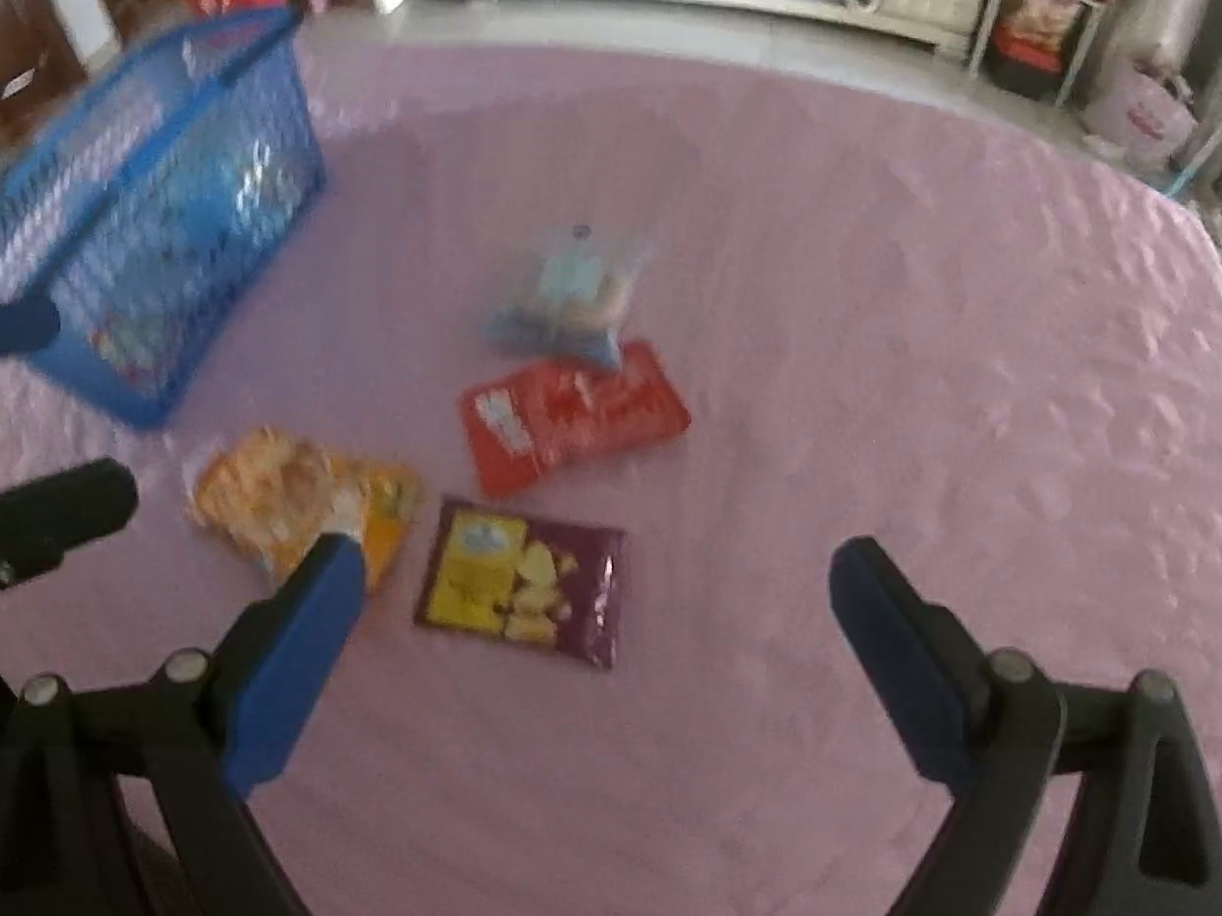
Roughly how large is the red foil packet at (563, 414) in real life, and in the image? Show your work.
True size ~ 8.7 cm
Edge pixels: (470, 446), (666, 379)
Size in pixels = sqrt((666 - 470)**2 + (446 - 379)**2) = 207 px
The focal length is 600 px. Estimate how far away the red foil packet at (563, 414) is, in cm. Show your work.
Distance = focal length * true size / size in pixels = 600 * 8.7 / 207 = 25.2 cm
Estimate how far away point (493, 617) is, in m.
0.196
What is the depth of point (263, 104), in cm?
26.2
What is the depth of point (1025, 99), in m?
1.152
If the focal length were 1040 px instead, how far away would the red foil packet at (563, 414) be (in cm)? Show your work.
Distance = focal length * true size / size in pixels = 1040 * 8.7 / 207 = 43.7 cm
